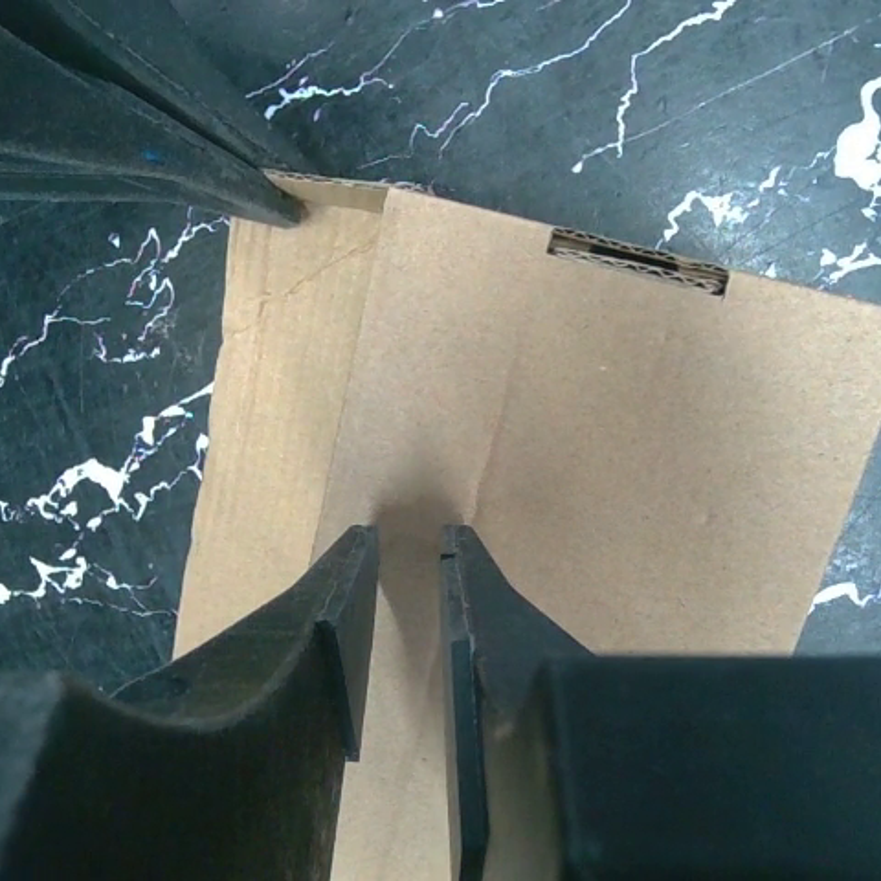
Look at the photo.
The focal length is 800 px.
**For the box @ (516, 377), what's the left/right correction for the gripper in centimetres?**
right by 2.1

**Forward gap along the gripper's pointing direction between gripper tips and the box @ (516, 377) in centimetres? Digits only.**
1.8

